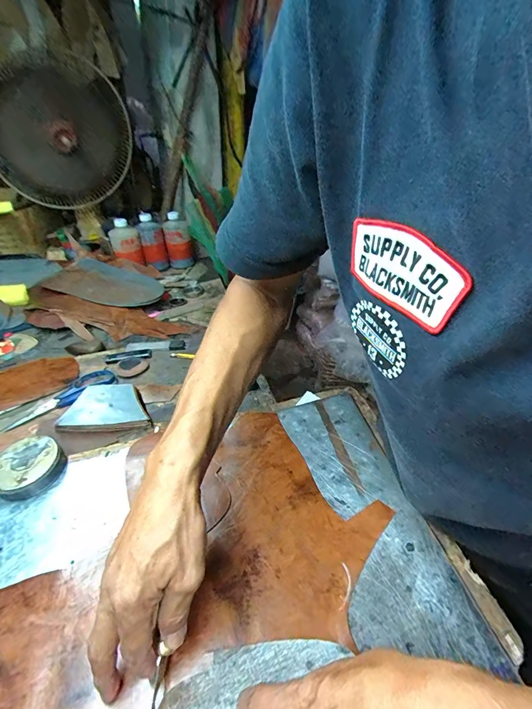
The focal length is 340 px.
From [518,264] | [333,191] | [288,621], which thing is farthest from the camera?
[288,621]

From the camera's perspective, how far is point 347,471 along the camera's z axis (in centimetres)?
39.6

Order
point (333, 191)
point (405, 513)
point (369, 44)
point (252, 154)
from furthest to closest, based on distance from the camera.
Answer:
point (405, 513), point (252, 154), point (333, 191), point (369, 44)

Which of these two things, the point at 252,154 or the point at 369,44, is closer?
the point at 369,44

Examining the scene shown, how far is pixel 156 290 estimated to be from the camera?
0.879m

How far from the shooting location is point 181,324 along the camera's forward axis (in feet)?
2.546

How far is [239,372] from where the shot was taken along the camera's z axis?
0.335 meters

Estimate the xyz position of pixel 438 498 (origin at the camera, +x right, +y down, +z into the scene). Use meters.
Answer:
(0.144, 0.120, 0.285)

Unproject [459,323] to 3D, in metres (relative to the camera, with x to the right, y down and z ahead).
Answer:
(0.102, -0.016, 0.179)

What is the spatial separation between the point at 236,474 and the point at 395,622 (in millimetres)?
201

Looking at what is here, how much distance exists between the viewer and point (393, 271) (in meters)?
0.202

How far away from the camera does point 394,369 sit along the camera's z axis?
23.0 centimetres

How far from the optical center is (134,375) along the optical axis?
59.8 centimetres

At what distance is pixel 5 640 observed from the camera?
29.2 cm

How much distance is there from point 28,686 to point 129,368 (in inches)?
16.46

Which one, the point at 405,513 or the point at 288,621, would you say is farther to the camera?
the point at 405,513

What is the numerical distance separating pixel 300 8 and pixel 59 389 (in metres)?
0.590

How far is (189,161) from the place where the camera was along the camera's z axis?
3.100 ft

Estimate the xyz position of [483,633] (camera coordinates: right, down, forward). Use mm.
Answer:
(177, 227, 277)

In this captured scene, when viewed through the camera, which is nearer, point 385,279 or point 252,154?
point 385,279

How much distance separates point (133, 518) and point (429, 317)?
25.3 cm

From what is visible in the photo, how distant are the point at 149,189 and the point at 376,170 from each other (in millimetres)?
1541

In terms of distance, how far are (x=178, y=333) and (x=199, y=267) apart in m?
0.368
